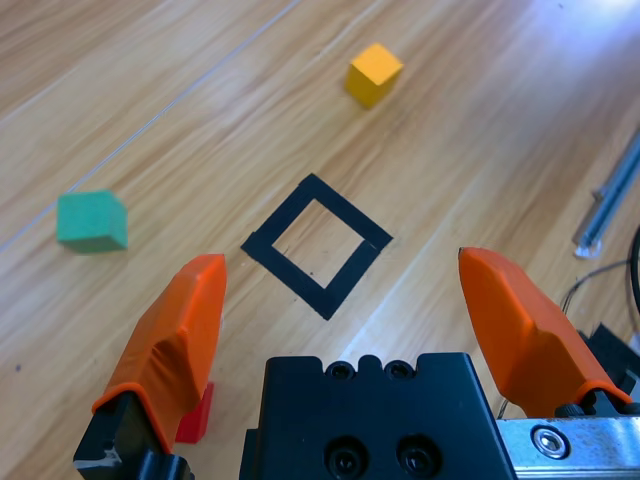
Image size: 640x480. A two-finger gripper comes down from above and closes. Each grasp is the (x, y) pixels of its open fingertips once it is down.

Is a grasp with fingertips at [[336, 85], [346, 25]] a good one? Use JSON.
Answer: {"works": false, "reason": "slips"}

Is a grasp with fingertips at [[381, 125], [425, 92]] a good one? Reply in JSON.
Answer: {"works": false, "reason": "misses"}

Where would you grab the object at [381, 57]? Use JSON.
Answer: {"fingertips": [[341, 64], [395, 109]]}

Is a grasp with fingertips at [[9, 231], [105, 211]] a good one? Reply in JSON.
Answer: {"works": false, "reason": "finger_hits_object"}

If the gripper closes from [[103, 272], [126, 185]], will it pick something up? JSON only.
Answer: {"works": true}

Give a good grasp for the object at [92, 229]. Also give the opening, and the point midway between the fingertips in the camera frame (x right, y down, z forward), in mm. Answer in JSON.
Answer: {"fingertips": [[60, 252], [132, 200]], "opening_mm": 73, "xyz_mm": [-193, -15, 340]}

